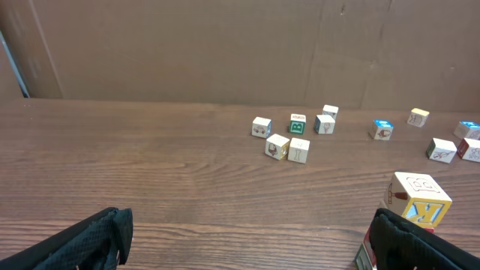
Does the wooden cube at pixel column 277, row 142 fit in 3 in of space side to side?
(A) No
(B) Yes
(B)
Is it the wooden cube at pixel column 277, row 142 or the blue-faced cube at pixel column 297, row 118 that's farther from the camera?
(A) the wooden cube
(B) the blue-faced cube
(B)
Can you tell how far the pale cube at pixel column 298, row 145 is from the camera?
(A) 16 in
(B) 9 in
(A)
